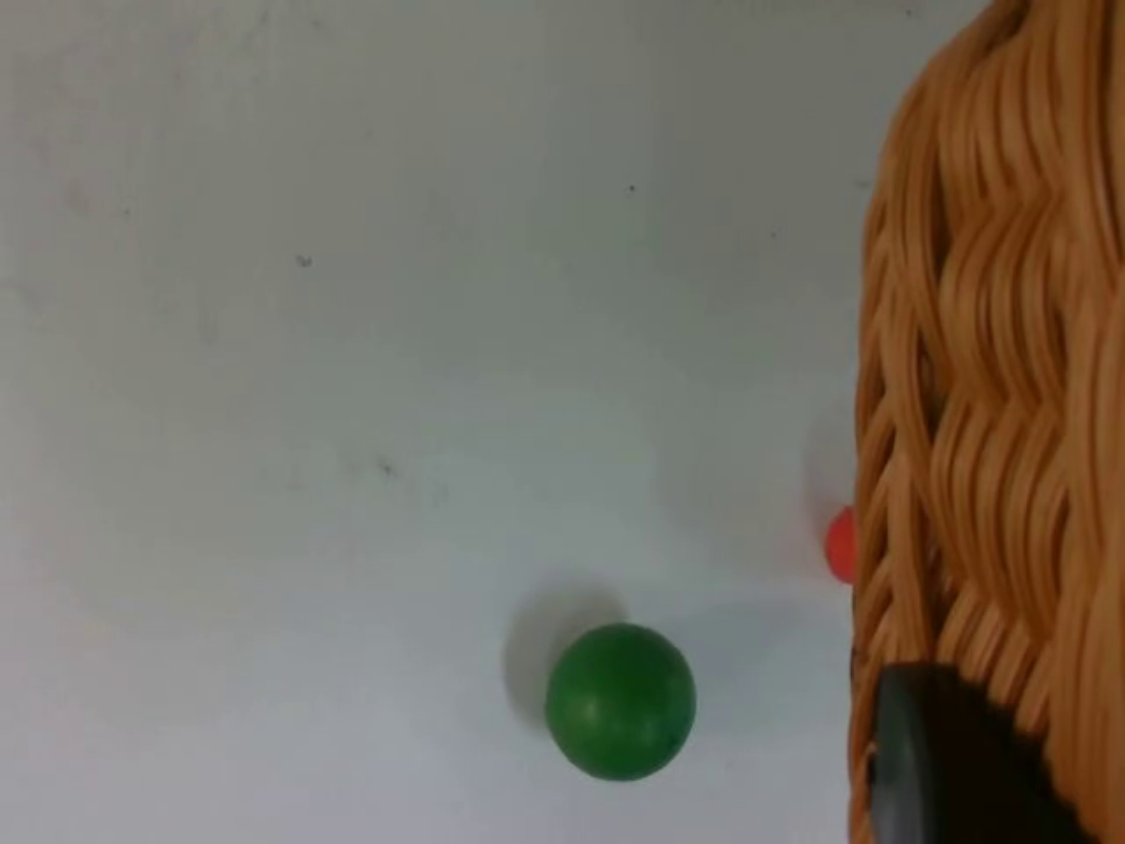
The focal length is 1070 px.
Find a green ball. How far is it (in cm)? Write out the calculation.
Position in the image: (623, 686)
Edges: (621, 625), (621, 779)
Span in the image = 779 - 625 = 154 px
Actual span ~ 4.3 cm
Depth = focal length * actual span / span in the image = 1070 * 4.3 / 154 = 29.9 cm
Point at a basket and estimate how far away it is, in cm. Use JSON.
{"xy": [990, 391], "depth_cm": 11.0}
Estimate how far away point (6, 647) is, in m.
0.259
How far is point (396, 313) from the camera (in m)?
0.299
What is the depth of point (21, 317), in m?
0.256
